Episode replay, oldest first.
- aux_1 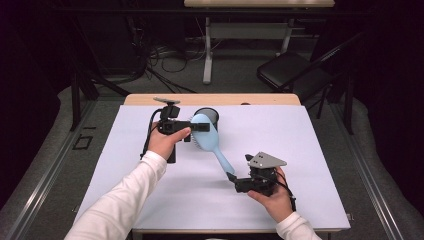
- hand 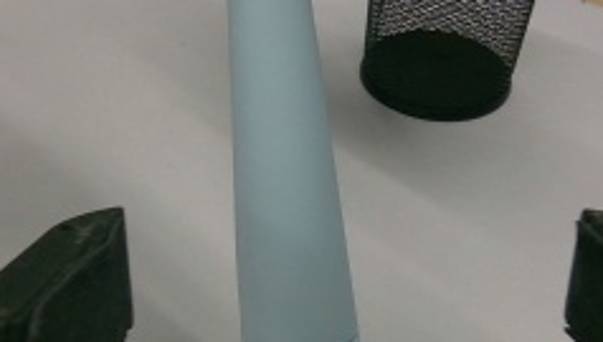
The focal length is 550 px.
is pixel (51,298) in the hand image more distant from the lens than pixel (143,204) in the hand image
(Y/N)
N.

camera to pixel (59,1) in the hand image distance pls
The distance from the camera to pixel (59,1) in the hand image is 38 cm.

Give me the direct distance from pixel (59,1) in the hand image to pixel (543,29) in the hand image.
Pixel (59,1) in the hand image and pixel (543,29) in the hand image sit about 32 cm from each other.

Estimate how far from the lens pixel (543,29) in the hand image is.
Along the camera's viewing axis, pixel (543,29) in the hand image is 36 cm out.

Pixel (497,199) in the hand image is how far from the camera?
Pixel (497,199) in the hand image has a depth from the camera of 24 cm.

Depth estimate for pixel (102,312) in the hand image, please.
Relative to the camera, pixel (102,312) in the hand image sits at a depth of 8 cm.

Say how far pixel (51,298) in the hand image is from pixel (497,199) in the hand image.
The straight-line distance between pixel (51,298) in the hand image and pixel (497,199) in the hand image is 21 cm.

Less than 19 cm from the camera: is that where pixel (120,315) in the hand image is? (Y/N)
Y.

